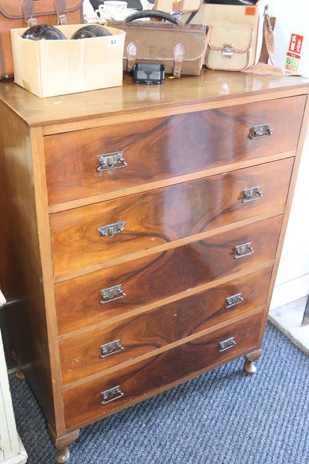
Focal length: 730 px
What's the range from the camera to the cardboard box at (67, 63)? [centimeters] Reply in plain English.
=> The cardboard box at (67, 63) sits 216.1 centimeters from the camera.
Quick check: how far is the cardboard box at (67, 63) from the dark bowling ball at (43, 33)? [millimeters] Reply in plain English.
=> The distance from the cardboard box at (67, 63) to the dark bowling ball at (43, 33) is 120 millimeters.
